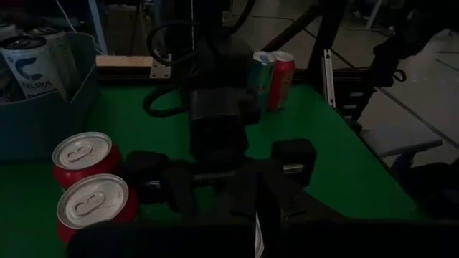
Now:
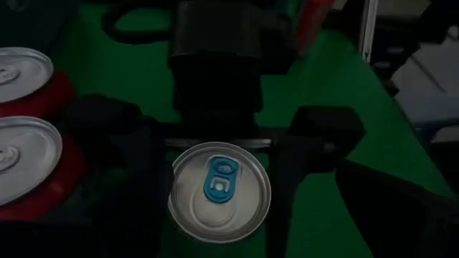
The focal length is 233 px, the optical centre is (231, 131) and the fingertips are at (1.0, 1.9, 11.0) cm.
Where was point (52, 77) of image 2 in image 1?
[111, 147]
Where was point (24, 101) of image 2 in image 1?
[99, 164]
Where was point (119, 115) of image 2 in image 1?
[159, 162]
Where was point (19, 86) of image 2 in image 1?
[93, 156]
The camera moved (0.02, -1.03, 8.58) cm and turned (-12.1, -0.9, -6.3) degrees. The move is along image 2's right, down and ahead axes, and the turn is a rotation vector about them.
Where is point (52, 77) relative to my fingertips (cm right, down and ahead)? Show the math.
Match in image 1: (111, 147)
Lens distortion: small
Corrected for the turn = (111, 147) rotated by (12.1, 0.9, 6.3) degrees = (116, 84)
Disparity in x = 116 - 52 = 64 px
Pixels from centre = 116 - 231 = -115 px
Depth = (focal length * move right - pixels from centre * move ahead) / disparity = (233 * 0.02 - (-115) * 8.58) / 64 = (4.66 - (-986.7)) / 64 = 991.36 / 64 = 15.5 cm
Right of the camera = (x - centre x) * depth / focal length = (52 - 231) * 15.5 / 233 = -11.9 cm
Down from the camera = (y - centre y) * depth / focal length = (77 - 131) * 15.5 / 233 = -3.6 cm
Offset = (right, down, depth) - fingertips = (-11.9, -3.6, 15.5) - (1.0, 1.9, 11.0) = (-12.9, -5.5, 4.5) cm
If I closed now, would that point be between the fingertips? no
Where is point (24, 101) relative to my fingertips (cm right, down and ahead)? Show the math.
Match in image 1: (99, 164)
Lens distortion: small
Corrected for the turn = (99, 164) rotated by (12.1, 0.9, 6.3) degrees = (104, 100)
Disparity in x = 104 - 24 = 80 px
Pixels from centre = 104 - 231 = -127 px
Depth = (focal length * move right - pixels from centre * move ahead) / disparity = (233 * 0.02 - (-127) * 8.58) / 80 = (4.66 - (-1089.66)) / 80 = 1094.32 / 80 = 13.7 cm
Right of the camera = (x - centre x) * depth / focal length = (24 - 231) * 13.7 / 233 = -12.2 cm
Down from the camera = (y - centre y) * depth / focal length = (101 - 131) * 13.7 / 233 = -1.8 cm
Offset = (right, down, depth) - fingertips = (-12.2, -1.8, 13.7) - (1.0, 1.9, 11.0) = (-13.2, -3.7, 2.7) cm
If I closed now, would that point be between the fingertips? no
